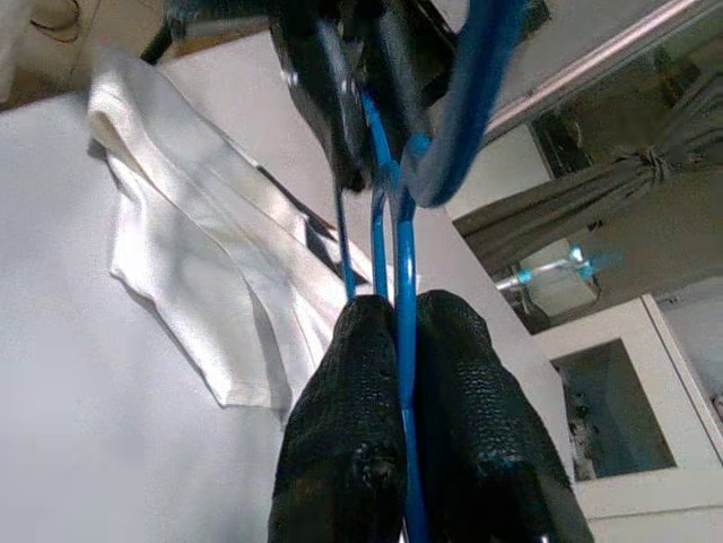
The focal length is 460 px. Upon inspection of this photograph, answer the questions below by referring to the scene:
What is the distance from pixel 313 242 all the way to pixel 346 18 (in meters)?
0.214

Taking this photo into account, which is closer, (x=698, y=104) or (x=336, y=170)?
(x=336, y=170)

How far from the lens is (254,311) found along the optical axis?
288mm

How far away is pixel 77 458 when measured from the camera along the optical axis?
0.630 feet

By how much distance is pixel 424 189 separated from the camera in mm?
61

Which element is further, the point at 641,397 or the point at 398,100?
the point at 641,397

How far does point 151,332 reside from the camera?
241 millimetres

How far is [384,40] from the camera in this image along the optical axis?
0.124m

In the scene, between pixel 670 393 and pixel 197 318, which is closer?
pixel 197 318

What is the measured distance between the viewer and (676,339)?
90.4 centimetres

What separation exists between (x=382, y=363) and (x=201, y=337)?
0.213 m

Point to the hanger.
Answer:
[398,282]

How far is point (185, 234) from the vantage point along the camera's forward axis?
286mm

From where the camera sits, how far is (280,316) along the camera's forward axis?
10.94 inches

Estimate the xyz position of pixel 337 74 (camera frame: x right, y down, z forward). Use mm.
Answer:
(-6, -51, 120)

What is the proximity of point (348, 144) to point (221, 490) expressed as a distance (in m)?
0.201

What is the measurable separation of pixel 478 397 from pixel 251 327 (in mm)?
244

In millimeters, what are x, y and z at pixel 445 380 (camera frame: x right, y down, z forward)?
(13, 17, 67)
